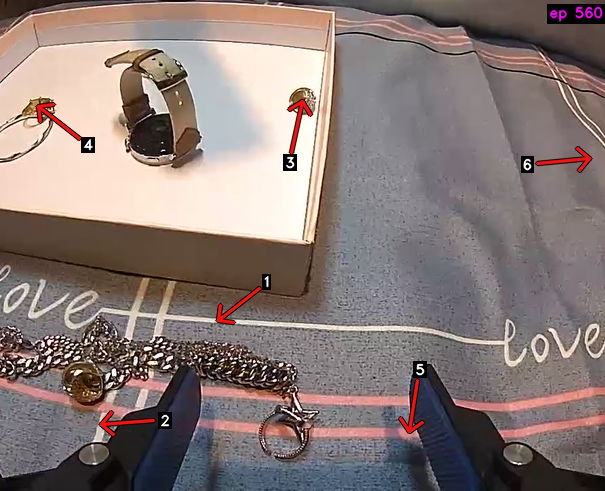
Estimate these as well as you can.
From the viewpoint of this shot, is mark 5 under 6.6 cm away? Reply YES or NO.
NO
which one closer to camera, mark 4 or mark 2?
mark 2
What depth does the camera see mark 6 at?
26.2 cm
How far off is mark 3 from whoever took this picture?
26.3 cm
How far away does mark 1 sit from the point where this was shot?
16.9 cm
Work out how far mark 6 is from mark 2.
35.2 cm
